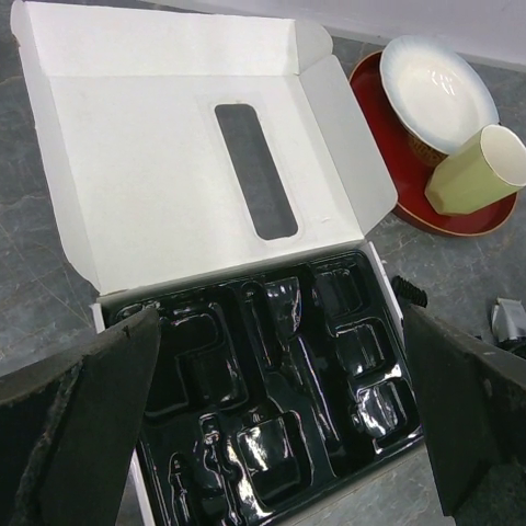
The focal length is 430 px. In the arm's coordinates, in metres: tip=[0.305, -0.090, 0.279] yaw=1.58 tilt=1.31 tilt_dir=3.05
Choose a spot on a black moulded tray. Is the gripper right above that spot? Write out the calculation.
Black moulded tray: at (281, 397)
Where the gripper would land: (179, 392)
Offset right in the picture ≈ 0.084 m
Offset up in the picture ≈ -0.002 m
Picture right, in the arm's axes = (cos(yaw), sin(yaw)) = (cos(1.58), sin(1.58)) = (-0.009, 1.000)
Picture up, in the arm's axes = (-sin(yaw), cos(yaw)) = (-1.000, -0.009)
Move = offset right × picture right + offset up × picture up = 0.084 × (-0.009, 1.000) + (-0.002) × (-1.000, -0.009) = (0.001, 0.084) m
Goal = tip + move = (0.305, -0.090) + (0.001, 0.084) = (0.306, -0.006) m
Distance to move = √(0.001² + 0.084²) = 0.084 m
Lined up (within 0.02 m)? 0.084 ≥ 0.02, so no
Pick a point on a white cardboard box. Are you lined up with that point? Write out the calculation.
White cardboard box: at (127, 84)
Where the gripper would land: (179, 392)
Offset right in the picture ≈ -0.080 m
Offset up in the picture ≈ 0.270 m
Picture right, in the arm's axes = (cos(yaw), sin(yaw)) = (cos(1.58), sin(1.58)) = (-0.009, 1.000)
Picture up, in the arm's axes = (-sin(yaw), cos(yaw)) = (-1.000, -0.009)
Move = offset right × picture right + offset up × picture up = -0.080 × (-0.009, 1.000) + 0.270 × (-1.000, -0.009) = (-0.269, -0.082) m
Goal = tip + move = (0.305, -0.090) + (-0.269, -0.082) = (0.036, -0.172) m
Distance to move = √((-0.269)² + (-0.082)²) = 0.281 m
Lined up (within 0.02 m)? 0.281 ≥ 0.02, so no
